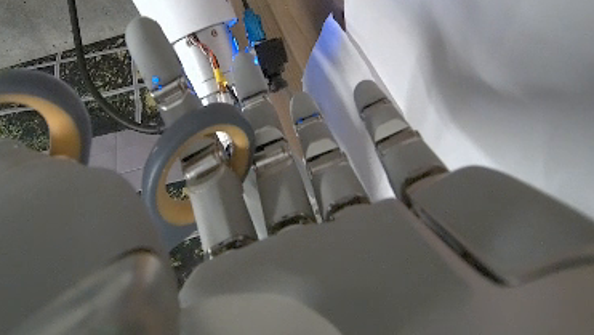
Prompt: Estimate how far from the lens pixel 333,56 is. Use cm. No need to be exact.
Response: 33 centimeters

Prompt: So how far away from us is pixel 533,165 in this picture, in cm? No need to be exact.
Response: 19 centimeters

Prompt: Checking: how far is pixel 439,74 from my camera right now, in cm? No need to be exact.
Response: 24 centimeters

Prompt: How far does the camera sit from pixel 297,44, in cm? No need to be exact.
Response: 46 centimeters

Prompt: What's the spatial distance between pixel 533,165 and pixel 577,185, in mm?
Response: 19 millimeters

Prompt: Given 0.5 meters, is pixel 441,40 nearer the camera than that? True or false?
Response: true

